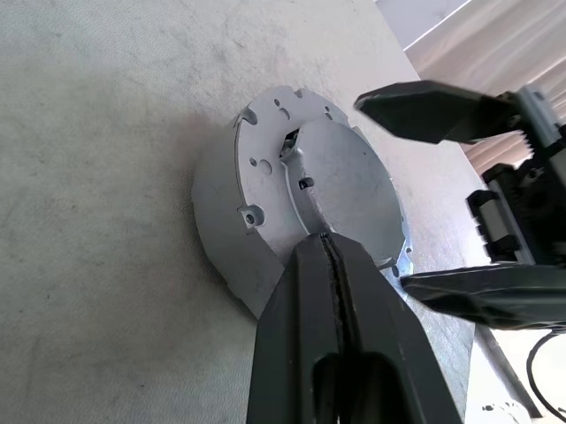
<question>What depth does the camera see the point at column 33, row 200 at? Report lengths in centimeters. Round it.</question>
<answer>Looking through the camera, the point at column 33, row 200 is about 9 centimeters away.</answer>
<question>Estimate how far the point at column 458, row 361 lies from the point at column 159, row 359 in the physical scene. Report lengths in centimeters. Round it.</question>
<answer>The actual distance between the point at column 159, row 359 and the point at column 458, row 361 is close to 22 centimeters.</answer>
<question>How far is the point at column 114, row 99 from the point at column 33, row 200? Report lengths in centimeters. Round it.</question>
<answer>Measured in 3D, the distance from the point at column 114, row 99 to the point at column 33, row 200 is 5 centimeters.</answer>
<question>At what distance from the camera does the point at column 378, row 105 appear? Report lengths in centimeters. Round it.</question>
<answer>The point at column 378, row 105 has a depth from the camera of 12 centimeters.</answer>
